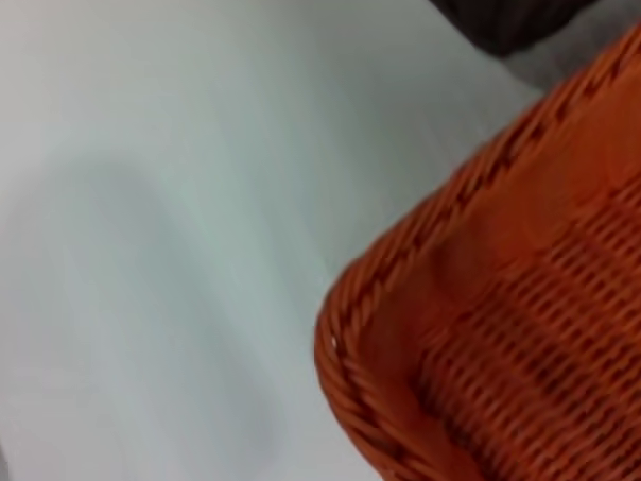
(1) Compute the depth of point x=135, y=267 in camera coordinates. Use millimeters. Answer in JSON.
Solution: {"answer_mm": 311}
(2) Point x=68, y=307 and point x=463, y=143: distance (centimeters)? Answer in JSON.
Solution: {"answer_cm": 20.4}
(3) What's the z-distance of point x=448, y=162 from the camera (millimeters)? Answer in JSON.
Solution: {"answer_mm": 303}
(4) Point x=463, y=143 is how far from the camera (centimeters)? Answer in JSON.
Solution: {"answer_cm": 30.4}
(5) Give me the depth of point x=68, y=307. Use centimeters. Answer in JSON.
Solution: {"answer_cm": 31.1}
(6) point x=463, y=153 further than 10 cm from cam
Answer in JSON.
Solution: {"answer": true}
